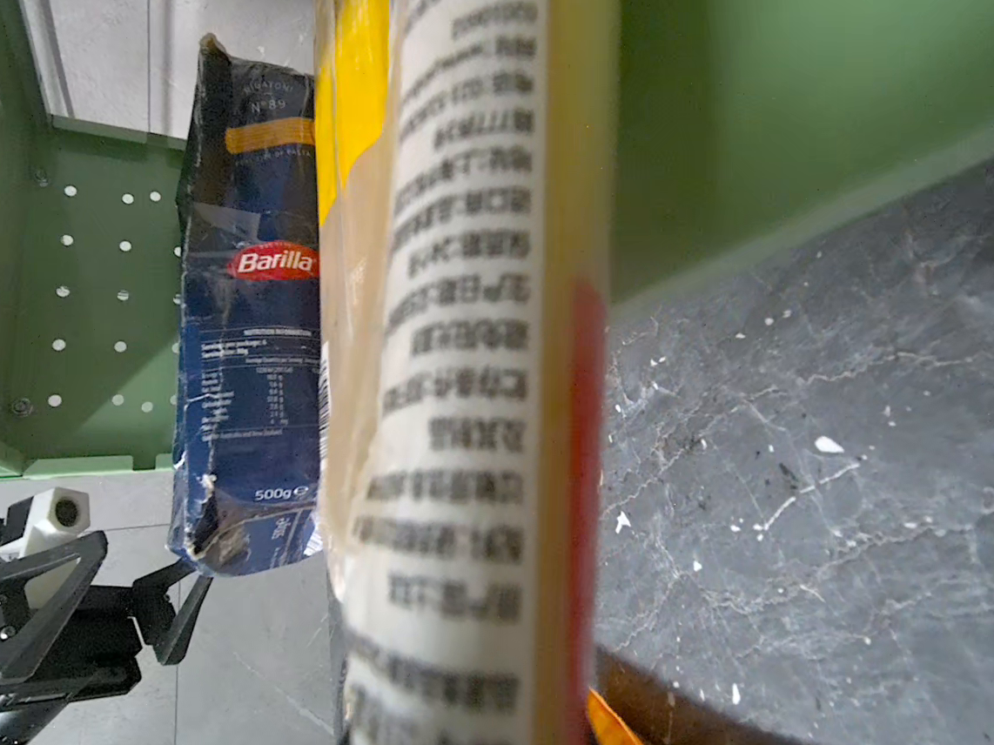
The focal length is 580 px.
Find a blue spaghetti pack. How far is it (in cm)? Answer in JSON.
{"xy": [246, 413], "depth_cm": 20.8}
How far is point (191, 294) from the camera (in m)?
0.22
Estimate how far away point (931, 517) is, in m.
0.17
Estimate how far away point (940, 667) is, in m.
0.17
